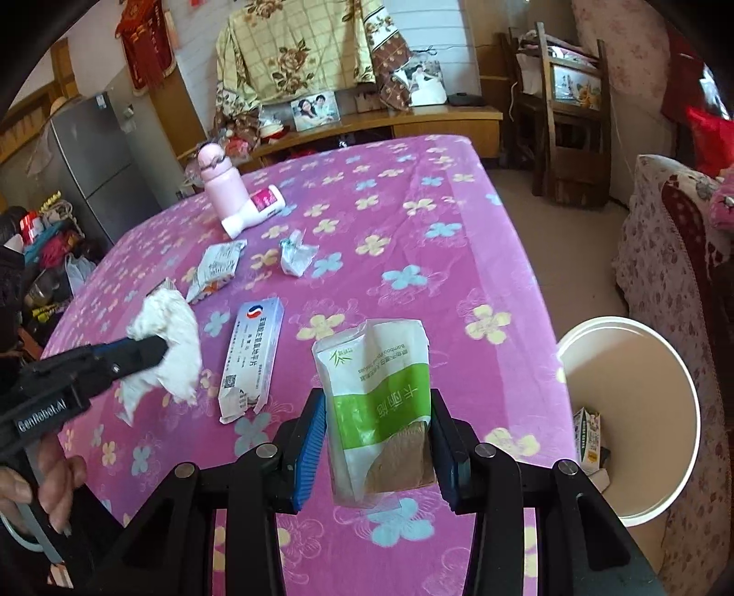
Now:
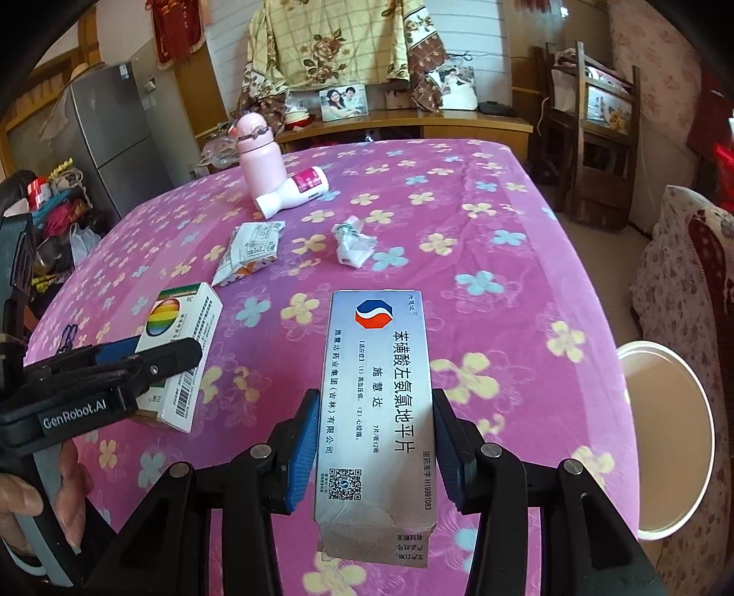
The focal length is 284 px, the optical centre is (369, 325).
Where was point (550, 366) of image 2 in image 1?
[467, 349]
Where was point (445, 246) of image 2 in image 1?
[379, 246]
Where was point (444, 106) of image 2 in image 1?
[413, 103]
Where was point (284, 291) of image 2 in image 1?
[240, 303]
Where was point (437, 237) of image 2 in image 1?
[373, 238]
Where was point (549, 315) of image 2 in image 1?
[472, 300]
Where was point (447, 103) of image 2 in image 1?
[416, 100]
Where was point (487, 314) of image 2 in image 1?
[407, 305]
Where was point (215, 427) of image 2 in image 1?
[186, 420]
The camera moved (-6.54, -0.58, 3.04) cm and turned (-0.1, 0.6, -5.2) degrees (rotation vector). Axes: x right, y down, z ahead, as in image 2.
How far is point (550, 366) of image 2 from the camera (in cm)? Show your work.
Same point in image 1: (467, 349)
Lens distortion: too large to triangulate
Depth by eye ≈ 18.1 cm
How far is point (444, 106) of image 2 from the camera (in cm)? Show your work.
Same point in image 1: (413, 103)
Lens distortion: too large to triangulate
Depth by eye ≈ 114.0 cm
